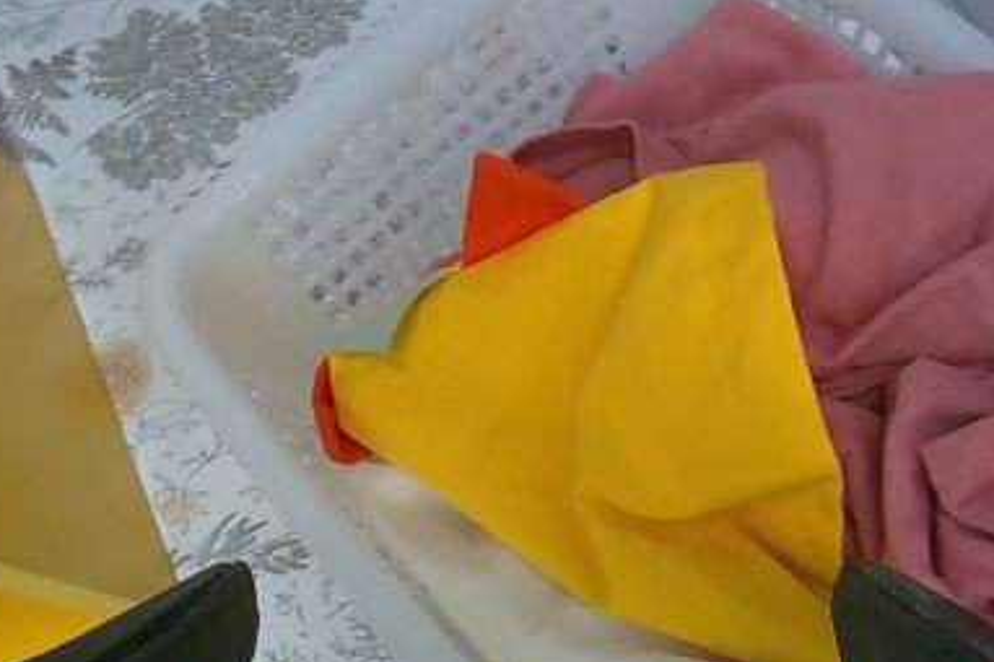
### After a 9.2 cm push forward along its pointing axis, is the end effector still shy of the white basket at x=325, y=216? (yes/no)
yes

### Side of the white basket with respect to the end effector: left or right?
left

